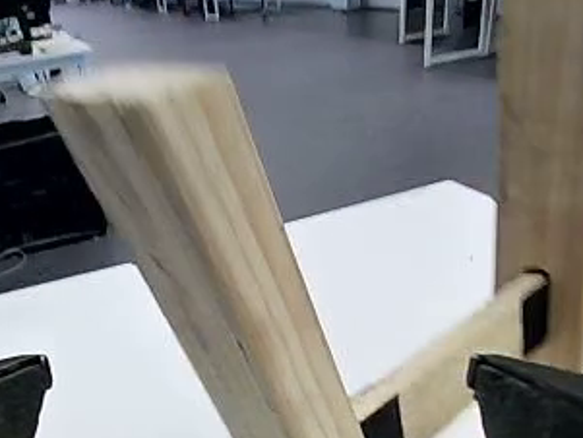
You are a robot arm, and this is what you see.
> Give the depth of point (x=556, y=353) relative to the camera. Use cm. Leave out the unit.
19.7
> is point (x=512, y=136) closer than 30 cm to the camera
Yes
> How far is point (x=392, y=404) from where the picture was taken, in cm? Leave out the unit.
15.2
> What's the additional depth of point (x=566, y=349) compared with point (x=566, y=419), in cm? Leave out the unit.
12.4
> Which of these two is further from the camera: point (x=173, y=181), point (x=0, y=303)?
point (x=0, y=303)
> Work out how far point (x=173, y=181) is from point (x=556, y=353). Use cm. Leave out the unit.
15.8
